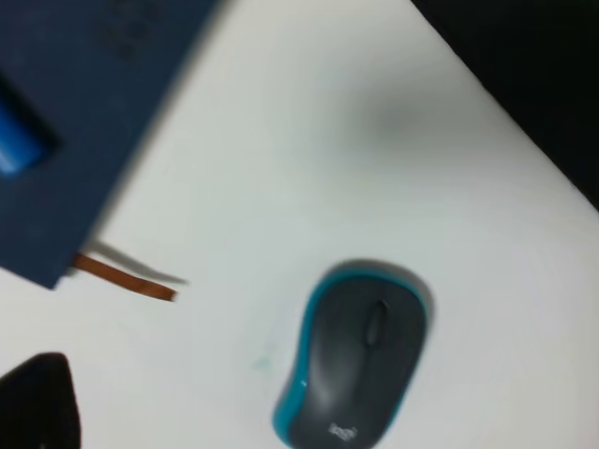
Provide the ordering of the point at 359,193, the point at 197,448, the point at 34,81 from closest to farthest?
the point at 34,81 < the point at 359,193 < the point at 197,448

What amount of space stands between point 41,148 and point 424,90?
5.93 inches

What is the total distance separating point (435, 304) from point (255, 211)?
0.096 meters

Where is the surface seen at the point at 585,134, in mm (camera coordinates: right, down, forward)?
(122, -38, 271)

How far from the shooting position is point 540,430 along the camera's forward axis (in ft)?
0.390

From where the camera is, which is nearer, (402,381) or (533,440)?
(402,381)

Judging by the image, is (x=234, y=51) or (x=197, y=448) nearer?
(x=234, y=51)

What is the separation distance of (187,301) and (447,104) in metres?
0.140

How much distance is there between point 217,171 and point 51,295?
90 millimetres

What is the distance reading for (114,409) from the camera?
106mm

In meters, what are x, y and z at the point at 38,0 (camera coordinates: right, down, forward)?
(-0.092, -0.079, 0.231)

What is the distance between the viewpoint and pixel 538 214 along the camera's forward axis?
284 mm

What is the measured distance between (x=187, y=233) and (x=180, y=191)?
0.74 inches

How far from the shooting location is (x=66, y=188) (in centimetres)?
25.3

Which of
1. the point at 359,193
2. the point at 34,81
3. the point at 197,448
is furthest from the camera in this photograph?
the point at 197,448

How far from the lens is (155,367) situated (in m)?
0.293

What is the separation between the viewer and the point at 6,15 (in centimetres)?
23.2

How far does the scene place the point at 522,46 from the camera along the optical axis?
0.838 ft

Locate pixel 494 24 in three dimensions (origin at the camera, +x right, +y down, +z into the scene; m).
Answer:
(0.077, -0.078, 0.252)

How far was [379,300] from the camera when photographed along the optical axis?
270 mm

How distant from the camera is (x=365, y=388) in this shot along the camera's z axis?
269 millimetres

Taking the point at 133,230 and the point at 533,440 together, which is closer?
the point at 133,230

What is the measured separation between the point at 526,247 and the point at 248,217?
127mm
